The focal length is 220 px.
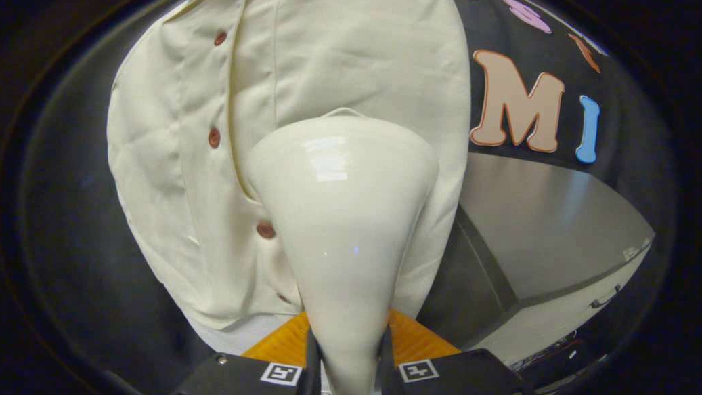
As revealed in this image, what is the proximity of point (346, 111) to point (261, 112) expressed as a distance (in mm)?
51

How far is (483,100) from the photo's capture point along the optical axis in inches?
16.11

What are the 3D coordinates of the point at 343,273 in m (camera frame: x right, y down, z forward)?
(-0.003, 0.038, 0.091)

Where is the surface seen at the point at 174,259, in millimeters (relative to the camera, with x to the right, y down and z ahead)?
(-201, 75, 175)

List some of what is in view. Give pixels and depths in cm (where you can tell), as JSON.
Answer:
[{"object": "garment steamer", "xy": [342, 222], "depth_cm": 9.4}, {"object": "grey cabinet", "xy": [545, 230]}, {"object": "shirt", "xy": [200, 133], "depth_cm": 12.3}]

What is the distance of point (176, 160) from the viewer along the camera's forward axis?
134 mm

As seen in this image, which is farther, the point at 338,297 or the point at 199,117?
the point at 199,117

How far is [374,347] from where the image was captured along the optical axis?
8.4 cm

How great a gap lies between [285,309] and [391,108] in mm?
205

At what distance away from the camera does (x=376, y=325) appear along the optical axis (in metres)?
0.089

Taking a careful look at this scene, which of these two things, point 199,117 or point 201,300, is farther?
point 201,300

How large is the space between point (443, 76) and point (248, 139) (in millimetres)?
128

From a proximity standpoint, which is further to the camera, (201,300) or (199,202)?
(201,300)

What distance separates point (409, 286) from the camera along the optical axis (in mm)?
152

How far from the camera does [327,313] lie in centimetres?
8.9

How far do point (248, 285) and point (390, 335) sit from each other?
14.1 centimetres

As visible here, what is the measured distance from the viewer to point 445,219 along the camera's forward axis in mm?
135

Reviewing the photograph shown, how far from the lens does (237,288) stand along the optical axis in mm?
167
